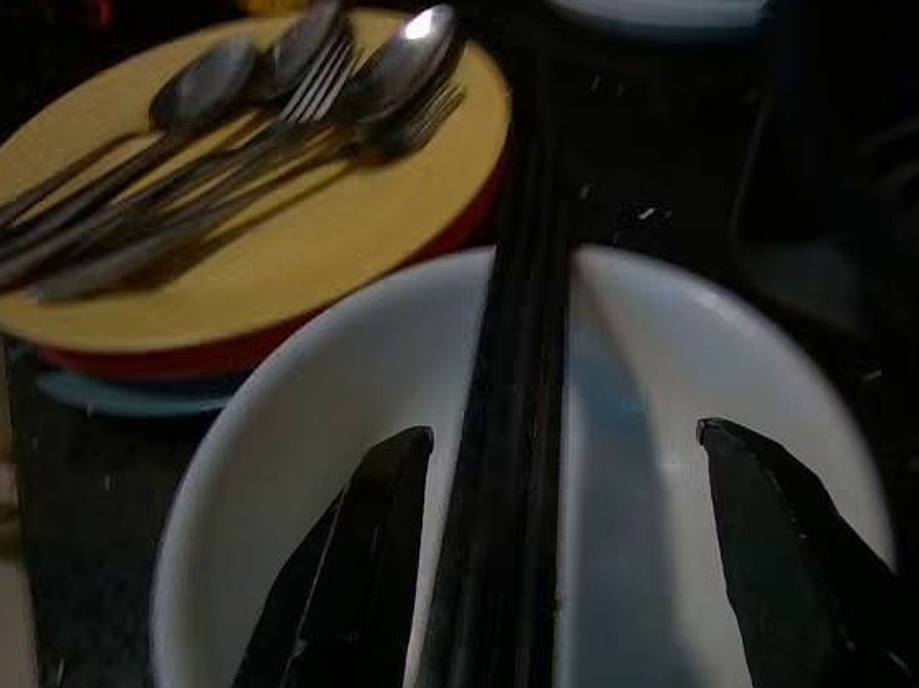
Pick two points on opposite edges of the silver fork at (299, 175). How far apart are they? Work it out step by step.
Actual span ≈ 16.3 cm
Endpoints: (34, 294), (457, 105)
Apparent span = sqrt((457 - 34)^2 + (294 - 105)^2) = 463 px
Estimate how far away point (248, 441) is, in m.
0.158
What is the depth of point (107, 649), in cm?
18.0
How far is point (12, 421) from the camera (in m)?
0.234
